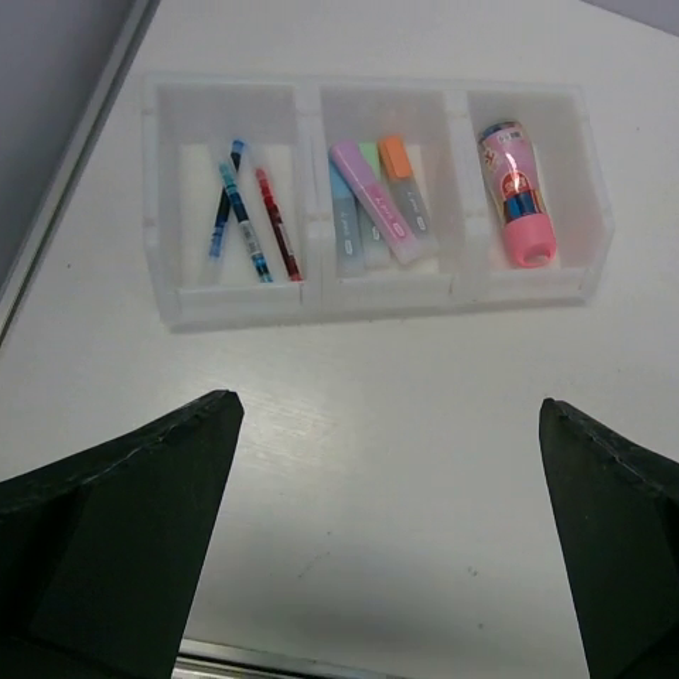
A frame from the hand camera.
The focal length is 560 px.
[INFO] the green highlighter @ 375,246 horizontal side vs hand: left
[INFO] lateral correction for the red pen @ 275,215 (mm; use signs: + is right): -110
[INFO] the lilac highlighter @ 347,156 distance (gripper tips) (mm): 367
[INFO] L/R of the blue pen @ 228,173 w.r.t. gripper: left
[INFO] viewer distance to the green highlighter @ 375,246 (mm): 475
